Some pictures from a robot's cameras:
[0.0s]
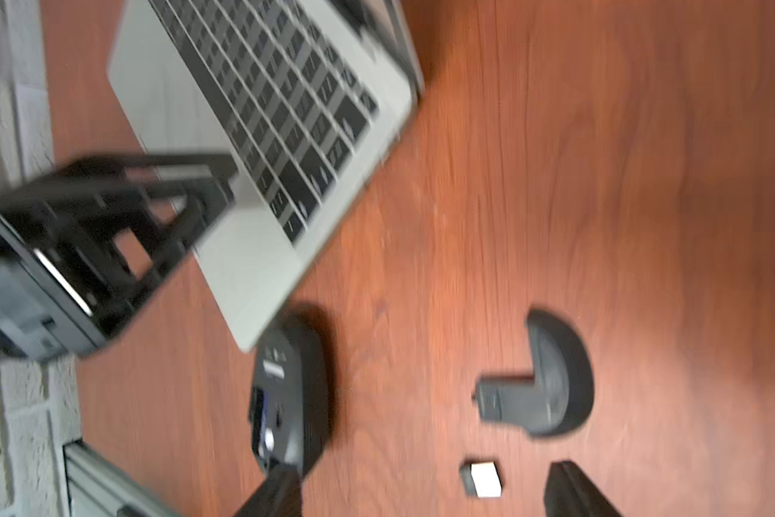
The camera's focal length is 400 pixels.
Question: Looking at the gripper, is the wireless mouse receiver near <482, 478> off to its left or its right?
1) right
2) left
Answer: 1

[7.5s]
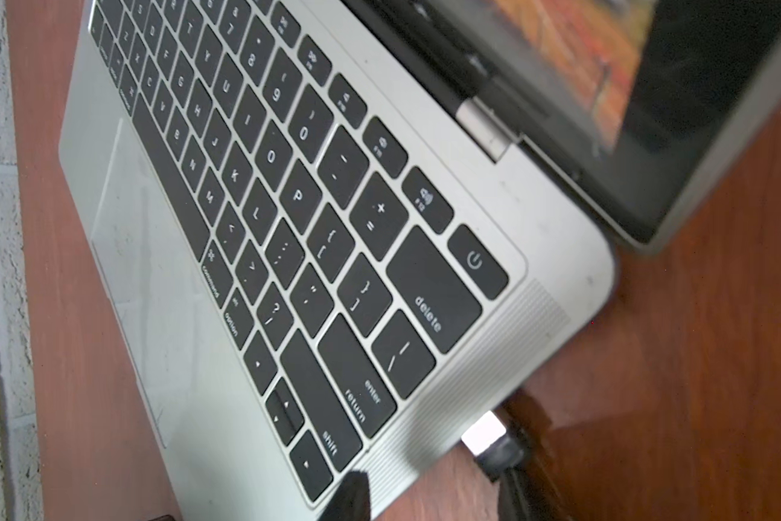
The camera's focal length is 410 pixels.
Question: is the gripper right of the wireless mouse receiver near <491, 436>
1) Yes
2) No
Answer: 2

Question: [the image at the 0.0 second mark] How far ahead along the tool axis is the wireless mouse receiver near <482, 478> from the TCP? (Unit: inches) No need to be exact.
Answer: 3 in

